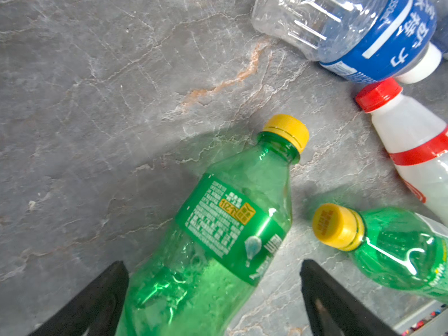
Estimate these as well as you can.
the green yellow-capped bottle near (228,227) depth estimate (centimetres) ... 9.1
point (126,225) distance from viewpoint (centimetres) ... 13.0
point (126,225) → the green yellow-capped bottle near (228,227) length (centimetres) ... 8.2
